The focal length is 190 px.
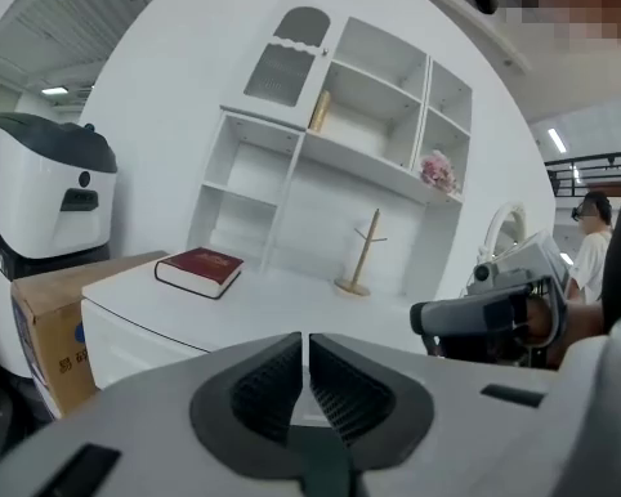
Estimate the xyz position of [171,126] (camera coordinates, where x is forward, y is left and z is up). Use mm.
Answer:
(698, 652, 572)

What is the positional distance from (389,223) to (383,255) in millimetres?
162

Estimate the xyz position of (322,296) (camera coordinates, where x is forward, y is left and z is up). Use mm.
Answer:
(625, -40, -158)

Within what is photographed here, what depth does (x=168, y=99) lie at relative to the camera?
668mm

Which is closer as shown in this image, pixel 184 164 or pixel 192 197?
pixel 192 197

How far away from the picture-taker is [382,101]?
667 millimetres

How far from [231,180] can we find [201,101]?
441 mm

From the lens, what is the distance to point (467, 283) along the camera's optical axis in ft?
3.475

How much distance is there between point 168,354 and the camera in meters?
0.238

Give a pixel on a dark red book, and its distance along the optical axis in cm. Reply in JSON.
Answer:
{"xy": [199, 272], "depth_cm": 38.6}

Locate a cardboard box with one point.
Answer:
[49, 327]

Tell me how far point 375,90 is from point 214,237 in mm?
911

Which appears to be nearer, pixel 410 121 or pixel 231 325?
pixel 231 325

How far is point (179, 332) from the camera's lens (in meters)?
0.259

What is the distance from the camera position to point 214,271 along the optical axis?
424mm

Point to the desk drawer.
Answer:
(126,346)

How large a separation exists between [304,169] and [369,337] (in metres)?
0.701

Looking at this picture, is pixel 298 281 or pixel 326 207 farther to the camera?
pixel 326 207

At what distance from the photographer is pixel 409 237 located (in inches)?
37.00

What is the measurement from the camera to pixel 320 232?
867 millimetres
